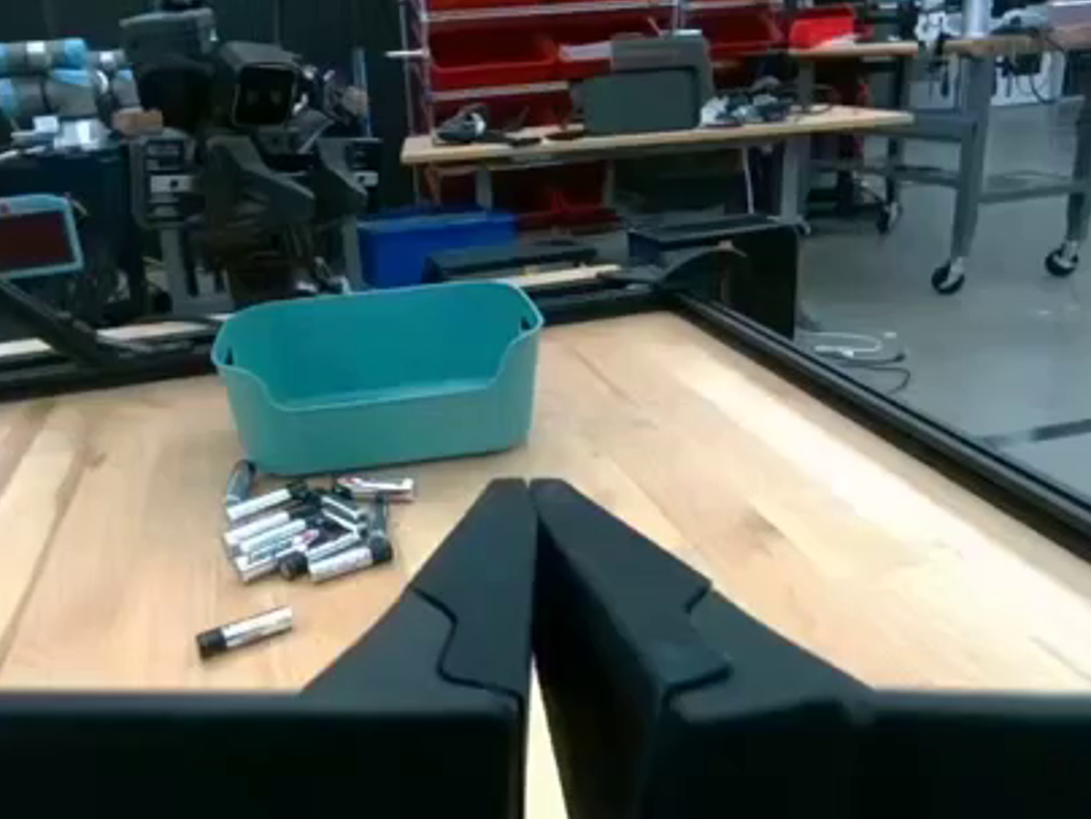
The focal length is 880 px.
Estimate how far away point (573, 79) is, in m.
3.512
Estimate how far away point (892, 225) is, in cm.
489.1
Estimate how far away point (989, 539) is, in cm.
42.1
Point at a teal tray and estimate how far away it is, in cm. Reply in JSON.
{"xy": [428, 344], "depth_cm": 67.3}
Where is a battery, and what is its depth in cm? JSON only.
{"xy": [271, 623], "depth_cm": 39.1}
